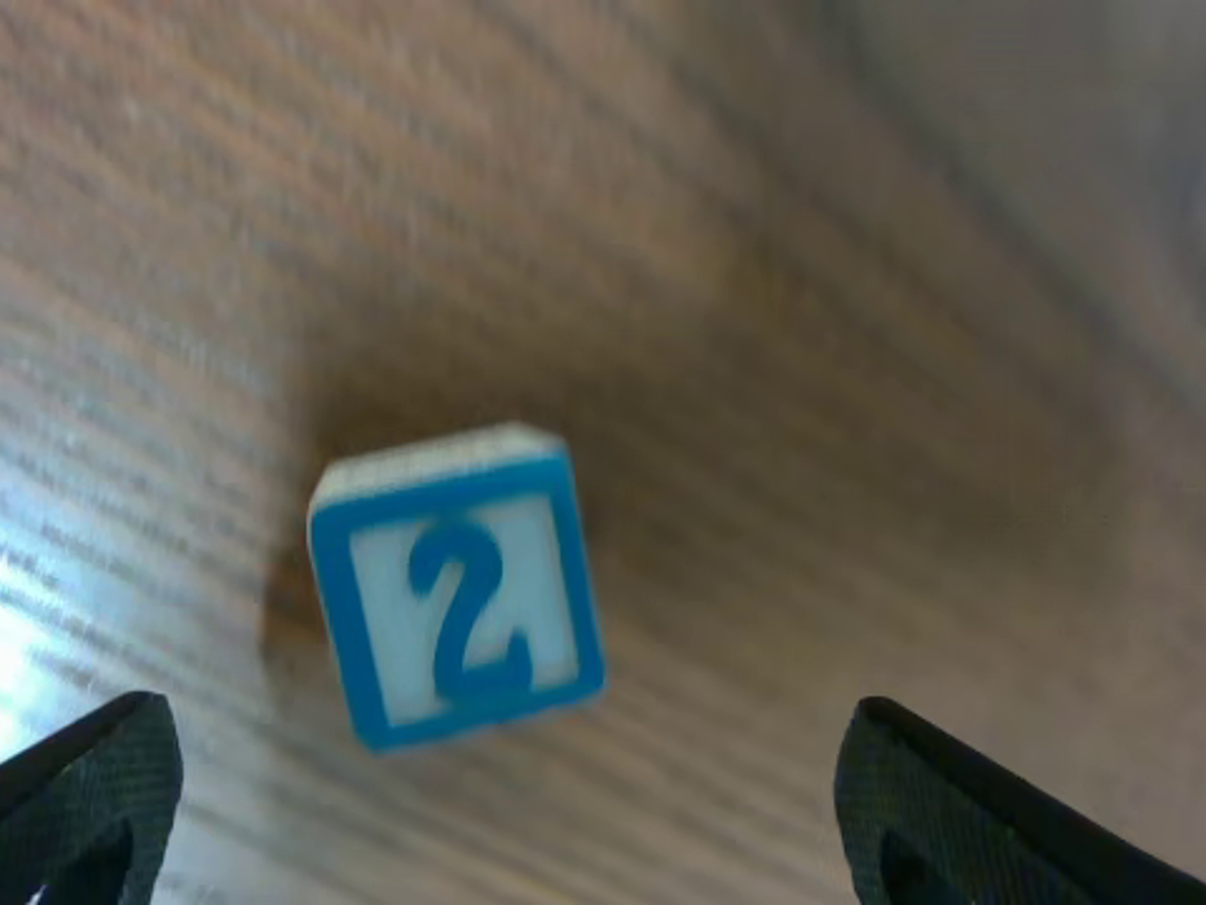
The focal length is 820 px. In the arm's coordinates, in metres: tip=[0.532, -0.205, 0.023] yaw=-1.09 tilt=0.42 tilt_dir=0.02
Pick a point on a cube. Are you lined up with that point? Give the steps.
Cube: pixel (448, 536)
Spot straight below the gripper: (492, 741)
Offset right in the image ≈ -0.005 m
Offset up in the image ≈ 0.024 m
Image right, in the arm's axes = (cos(yaw), sin(yaw)) = (cos(-1.09), sin(-1.09)) = (0.462, -0.887)
Image up, in the arm's axes = (-sin(yaw), cos(yaw)) = (0.887, 0.462)
Move = offset right · image right + offset up · image up = -0.005 · (0.462, -0.887) + 0.024 · (0.887, 0.462) = (0.019, 0.016) m
New position = tip + move = (0.532, -0.205) + (0.019, 0.016) = (0.551, -0.189) m
Distance to move = √(0.019² + 0.016²) = 0.025 m
Lined up (within 0.02 m)? 0.025 ≥ 0.02, so no
